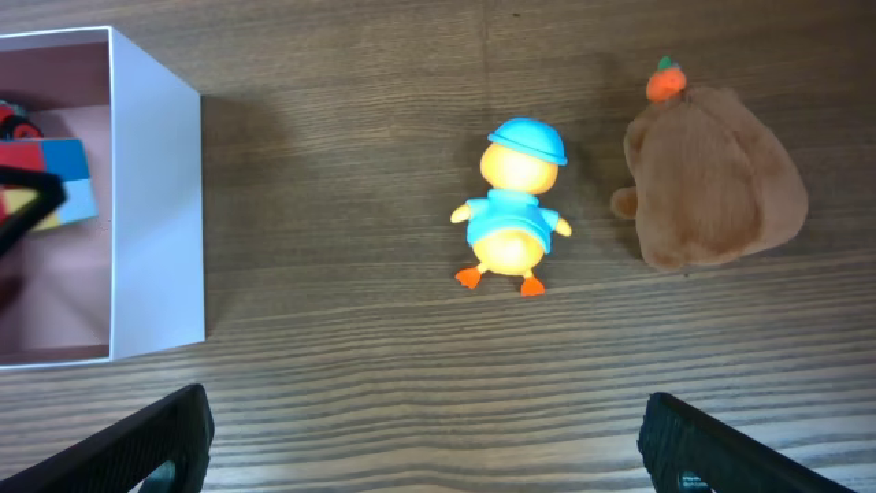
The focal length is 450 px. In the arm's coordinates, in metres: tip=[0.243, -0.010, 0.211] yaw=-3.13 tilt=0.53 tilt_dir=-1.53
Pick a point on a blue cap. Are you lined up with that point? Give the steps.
Blue cap: at (527, 136)
Spot straight below the gripper: (439, 325)
Offset right in the image ≈ 0.054 m
Offset up in the image ≈ 0.121 m
Image right, in the arm's axes = (cos(yaw), sin(yaw)) = (cos(-3.13), sin(-3.13)) = (-1.000, -0.012)
Image up, in the arm's axes = (-sin(yaw), cos(yaw)) = (0.012, -1.000)
Move = offset right × image right + offset up × image up = 0.054 × (-1.000, -0.012) + 0.121 × (0.012, -1.000) = (-0.053, -0.122) m
Target = tip + move = (0.243, -0.010) + (-0.053, -0.122) = (0.190, -0.132) m
Distance to move = √((-0.053)² + (-0.122)²) = 0.133 m
Lined up (within 0.02 m)? 0.133 ≥ 0.02, so no
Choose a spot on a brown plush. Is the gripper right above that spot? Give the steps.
Brown plush: at (716, 203)
Spot straight below the gripper: (439, 325)
Offset right in the image ≈ 0.153 m
Offset up in the image ≈ 0.074 m
Image right, in the arm's axes = (cos(yaw), sin(yaw)) = (cos(-3.13), sin(-3.13)) = (-1.000, -0.012)
Image up, in the arm's axes = (-sin(yaw), cos(yaw)) = (0.012, -1.000)
Move = offset right × image right + offset up × image up = 0.153 × (-1.000, -0.012) + 0.074 × (0.012, -1.000) = (-0.152, -0.076) m
Target = tip + move = (0.243, -0.010) + (-0.152, -0.076) = (0.091, -0.086) m
Distance to move = √((-0.152)² + (-0.076)²) = 0.170 m
Lined up (within 0.02 m)? 0.170 ≥ 0.02, so no
